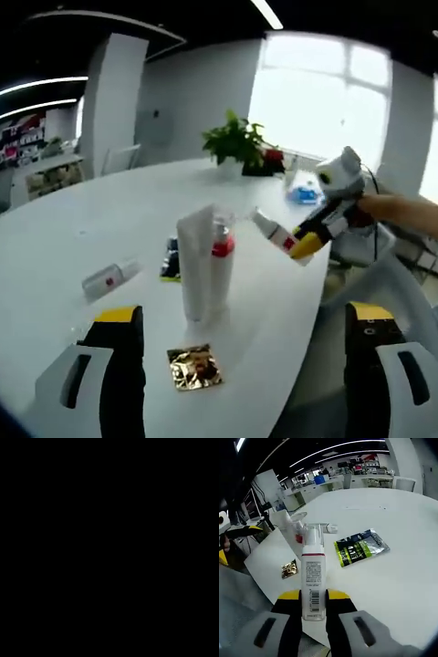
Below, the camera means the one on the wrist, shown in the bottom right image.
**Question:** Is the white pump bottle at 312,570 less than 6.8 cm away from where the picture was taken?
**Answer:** no

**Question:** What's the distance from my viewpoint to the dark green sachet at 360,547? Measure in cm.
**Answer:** 28.2 cm.

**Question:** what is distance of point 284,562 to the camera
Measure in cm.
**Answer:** Depth: 33.5 cm.

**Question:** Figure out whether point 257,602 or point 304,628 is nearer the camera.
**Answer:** Point 304,628 is the nearer one.

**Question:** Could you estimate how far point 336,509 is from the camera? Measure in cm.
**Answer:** 55.6 cm or so.

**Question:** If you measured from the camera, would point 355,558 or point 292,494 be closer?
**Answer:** Closer: point 355,558

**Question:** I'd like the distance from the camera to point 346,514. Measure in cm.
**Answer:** Approximately 47.1 cm.

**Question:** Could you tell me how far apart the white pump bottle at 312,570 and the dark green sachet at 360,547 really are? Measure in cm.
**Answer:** Approximately 21.6 cm.

